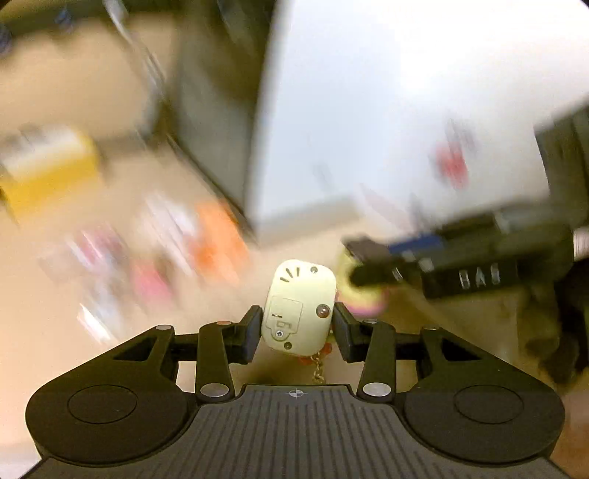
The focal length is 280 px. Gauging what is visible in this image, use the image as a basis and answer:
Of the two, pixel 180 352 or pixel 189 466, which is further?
pixel 180 352

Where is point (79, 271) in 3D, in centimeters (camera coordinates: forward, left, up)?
(28.2, 29.0, -3.8)

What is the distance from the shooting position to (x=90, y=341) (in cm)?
22.1

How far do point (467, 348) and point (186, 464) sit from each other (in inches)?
3.29

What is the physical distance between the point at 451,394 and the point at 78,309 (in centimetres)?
35.4

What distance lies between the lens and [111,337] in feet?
0.771

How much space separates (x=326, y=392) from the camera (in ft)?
0.200

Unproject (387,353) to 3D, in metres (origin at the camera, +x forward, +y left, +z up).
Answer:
(0.076, -0.028, -0.034)

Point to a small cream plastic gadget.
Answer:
(300, 306)

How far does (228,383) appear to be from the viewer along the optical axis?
0.063 m

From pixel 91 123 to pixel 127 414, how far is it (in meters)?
0.665

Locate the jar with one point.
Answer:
(363,294)

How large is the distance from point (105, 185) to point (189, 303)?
0.347 m

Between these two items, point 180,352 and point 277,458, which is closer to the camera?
point 277,458

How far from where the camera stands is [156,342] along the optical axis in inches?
3.04

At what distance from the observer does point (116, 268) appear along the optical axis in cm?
30.8

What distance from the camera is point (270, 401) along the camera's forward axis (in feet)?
0.188

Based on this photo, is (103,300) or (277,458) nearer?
(277,458)

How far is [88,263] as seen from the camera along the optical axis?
0.297m
